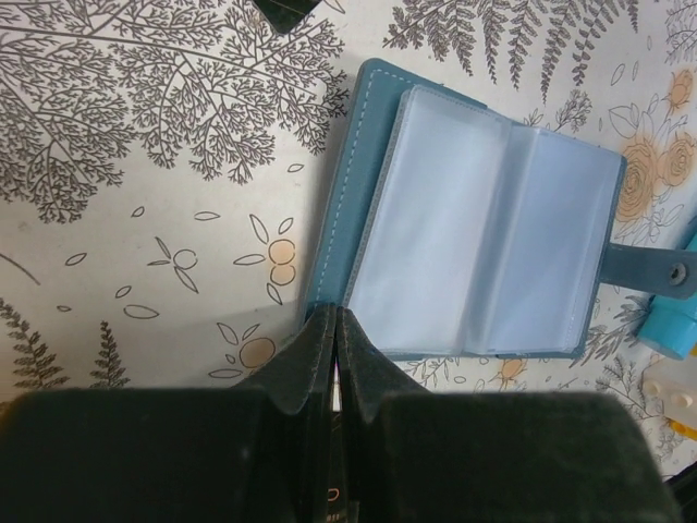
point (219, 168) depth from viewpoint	131 mm
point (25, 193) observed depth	111 mm
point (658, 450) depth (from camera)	306 mm
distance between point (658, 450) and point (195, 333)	343 mm
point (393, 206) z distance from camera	152 mm
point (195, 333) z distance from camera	139 mm
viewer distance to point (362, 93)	136 mm
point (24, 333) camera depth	118 mm
